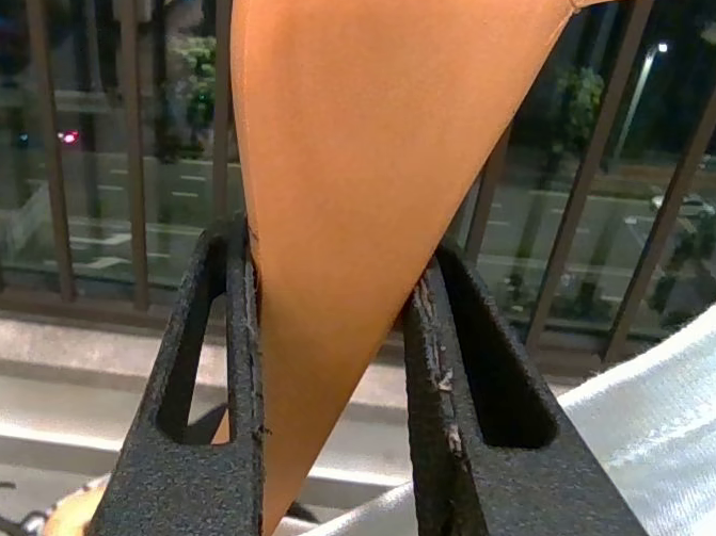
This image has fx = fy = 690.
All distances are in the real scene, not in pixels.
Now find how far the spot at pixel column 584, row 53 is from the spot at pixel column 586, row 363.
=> Roughly 48.2 cm.
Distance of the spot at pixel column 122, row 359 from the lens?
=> Roughly 107.9 cm from the viewpoint.
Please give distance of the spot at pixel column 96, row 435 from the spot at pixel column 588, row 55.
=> Looks like 96.7 cm.
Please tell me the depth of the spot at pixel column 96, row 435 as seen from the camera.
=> Roughly 116.6 cm.
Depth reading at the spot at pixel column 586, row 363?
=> Roughly 112.9 cm from the viewpoint.
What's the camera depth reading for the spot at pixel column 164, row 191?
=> 102.6 cm or so.
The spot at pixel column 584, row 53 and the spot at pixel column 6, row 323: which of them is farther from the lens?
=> I think the spot at pixel column 6, row 323.
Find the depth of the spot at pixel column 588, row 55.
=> It's roughly 90.4 cm from the lens.
